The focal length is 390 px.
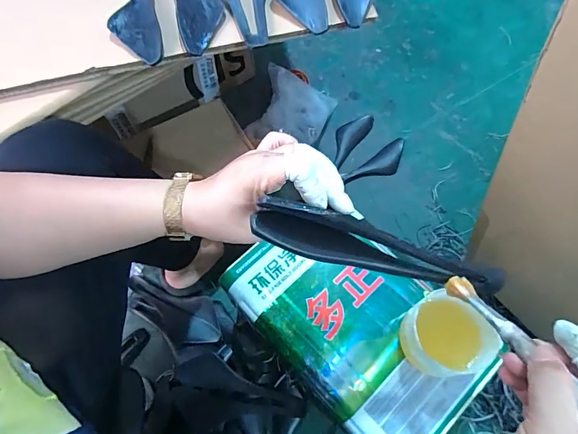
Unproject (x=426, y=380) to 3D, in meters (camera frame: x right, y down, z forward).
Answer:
(0.177, 0.210, 0.498)

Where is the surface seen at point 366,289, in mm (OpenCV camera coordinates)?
(110, 102, 549)

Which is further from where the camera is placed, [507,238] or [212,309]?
[212,309]

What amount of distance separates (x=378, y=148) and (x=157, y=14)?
56.4cm

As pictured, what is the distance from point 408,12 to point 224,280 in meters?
0.935

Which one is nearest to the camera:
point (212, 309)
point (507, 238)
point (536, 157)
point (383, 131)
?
point (536, 157)

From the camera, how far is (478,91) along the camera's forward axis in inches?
37.68

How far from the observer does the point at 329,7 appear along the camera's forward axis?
0.498m

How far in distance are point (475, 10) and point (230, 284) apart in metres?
1.022

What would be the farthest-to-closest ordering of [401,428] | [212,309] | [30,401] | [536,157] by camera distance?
[212,309]
[536,157]
[401,428]
[30,401]

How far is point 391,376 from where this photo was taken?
1.647 feet

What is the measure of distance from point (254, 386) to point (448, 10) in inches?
42.48

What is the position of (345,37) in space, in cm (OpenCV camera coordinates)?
(15.3, -48.3, 104.4)

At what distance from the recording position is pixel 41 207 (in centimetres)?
30.9

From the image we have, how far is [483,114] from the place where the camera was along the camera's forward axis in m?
0.931

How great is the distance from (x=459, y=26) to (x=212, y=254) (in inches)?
35.64

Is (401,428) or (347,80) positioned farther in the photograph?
(347,80)

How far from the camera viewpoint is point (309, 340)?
0.528 m

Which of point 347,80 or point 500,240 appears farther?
point 347,80

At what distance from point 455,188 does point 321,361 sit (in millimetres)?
540

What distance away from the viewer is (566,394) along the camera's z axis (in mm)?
221

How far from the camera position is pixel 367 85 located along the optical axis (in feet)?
3.225

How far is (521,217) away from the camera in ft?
1.940
